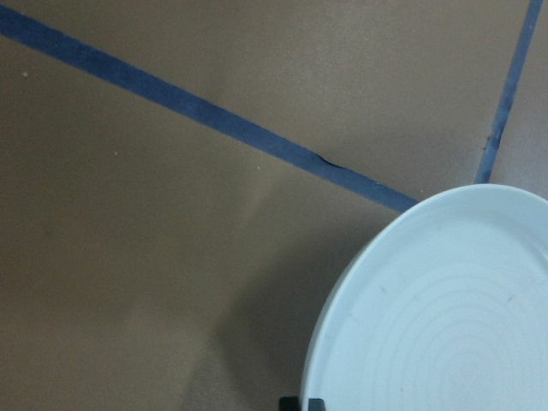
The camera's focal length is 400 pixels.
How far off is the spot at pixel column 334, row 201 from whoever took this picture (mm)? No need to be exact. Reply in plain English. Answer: Maybe 192 mm.
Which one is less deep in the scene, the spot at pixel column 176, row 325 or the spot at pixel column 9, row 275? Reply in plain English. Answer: The spot at pixel column 9, row 275 is nearer the lens.
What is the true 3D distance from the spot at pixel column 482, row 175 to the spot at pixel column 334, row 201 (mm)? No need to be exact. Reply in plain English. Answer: ~98 mm
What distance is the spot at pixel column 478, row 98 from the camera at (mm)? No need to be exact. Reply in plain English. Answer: I'd say 222 mm.
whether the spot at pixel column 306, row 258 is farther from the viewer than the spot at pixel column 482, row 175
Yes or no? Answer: No.
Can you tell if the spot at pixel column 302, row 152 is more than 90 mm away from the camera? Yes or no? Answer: Yes.
